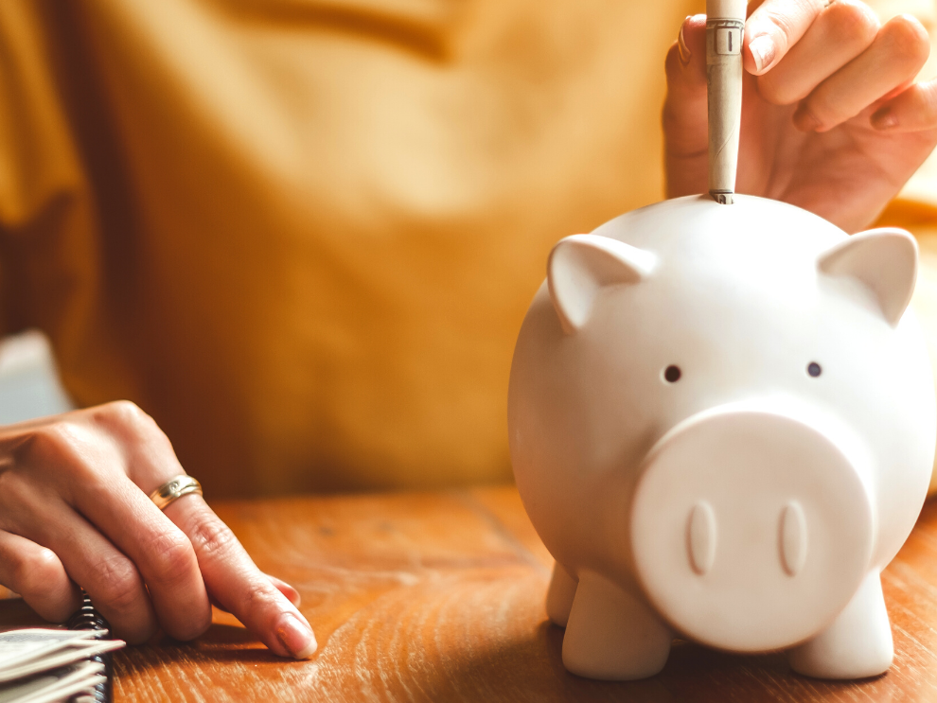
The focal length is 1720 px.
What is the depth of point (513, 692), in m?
0.511
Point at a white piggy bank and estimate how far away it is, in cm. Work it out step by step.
Position in the image: (722, 435)
Edges: (712, 642), (739, 197)
Size in the image = √((739 − 712)² + (642 − 197)²) = 446 px
Actual size ≈ 12.5 cm
Depth = focal length × actual size / size in the image = 1720 × 12.5 / 446 = 48.2 cm
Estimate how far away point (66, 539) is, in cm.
55.1
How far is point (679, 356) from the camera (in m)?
0.476
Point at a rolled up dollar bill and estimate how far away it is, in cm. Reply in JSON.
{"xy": [723, 87], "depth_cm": 51.4}
